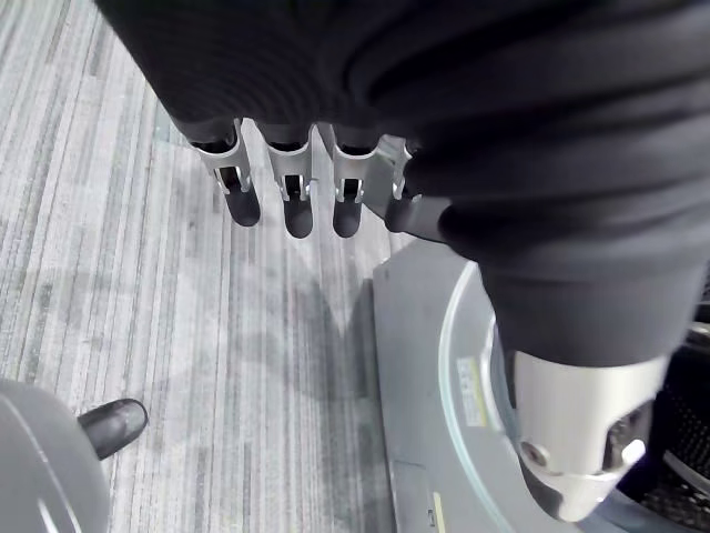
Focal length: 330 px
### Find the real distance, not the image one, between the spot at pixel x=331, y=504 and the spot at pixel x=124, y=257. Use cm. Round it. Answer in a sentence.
The distance separating the spot at pixel x=331, y=504 and the spot at pixel x=124, y=257 is roughly 56 centimeters.

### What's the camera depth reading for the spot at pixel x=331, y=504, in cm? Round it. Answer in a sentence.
The distance from the camera to the spot at pixel x=331, y=504 is 59 centimeters.

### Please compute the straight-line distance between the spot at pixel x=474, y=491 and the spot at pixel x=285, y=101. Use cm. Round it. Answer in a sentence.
Between the spot at pixel x=474, y=491 and the spot at pixel x=285, y=101, the distance is 54 centimeters.

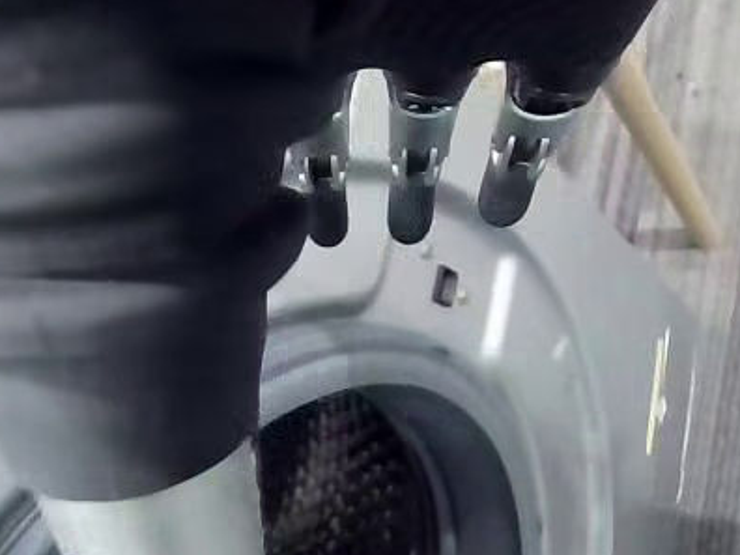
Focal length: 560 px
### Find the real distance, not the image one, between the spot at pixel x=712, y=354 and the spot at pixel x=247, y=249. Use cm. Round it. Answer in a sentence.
The distance separating the spot at pixel x=712, y=354 and the spot at pixel x=247, y=249 is roughly 63 centimeters.

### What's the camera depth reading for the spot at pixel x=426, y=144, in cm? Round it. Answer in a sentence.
The distance from the camera to the spot at pixel x=426, y=144 is 15 centimeters.

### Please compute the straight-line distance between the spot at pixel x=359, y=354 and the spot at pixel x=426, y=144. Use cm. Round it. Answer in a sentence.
Between the spot at pixel x=359, y=354 and the spot at pixel x=426, y=144, the distance is 9 centimeters.

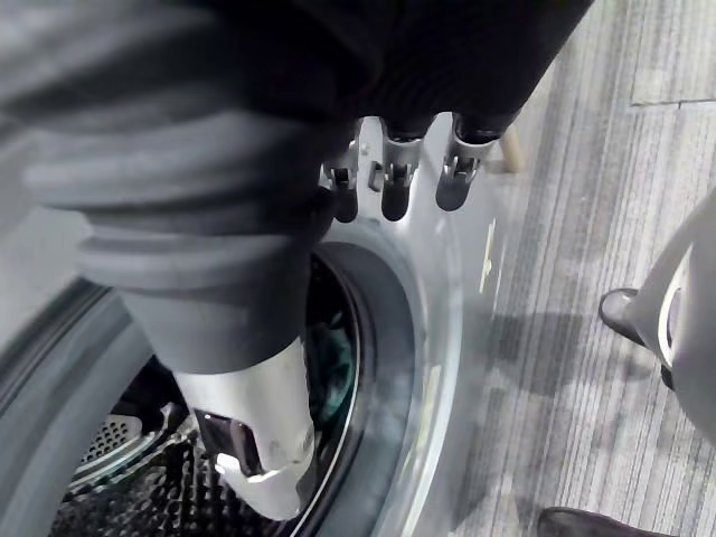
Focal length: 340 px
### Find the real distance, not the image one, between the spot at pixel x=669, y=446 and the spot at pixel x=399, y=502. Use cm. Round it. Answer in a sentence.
The distance separating the spot at pixel x=669, y=446 and the spot at pixel x=399, y=502 is roughly 39 centimeters.

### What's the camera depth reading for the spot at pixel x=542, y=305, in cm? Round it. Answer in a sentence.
The distance from the camera to the spot at pixel x=542, y=305 is 54 centimeters.

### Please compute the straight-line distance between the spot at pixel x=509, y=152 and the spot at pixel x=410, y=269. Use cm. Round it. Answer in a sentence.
Between the spot at pixel x=509, y=152 and the spot at pixel x=410, y=269, the distance is 37 centimeters.

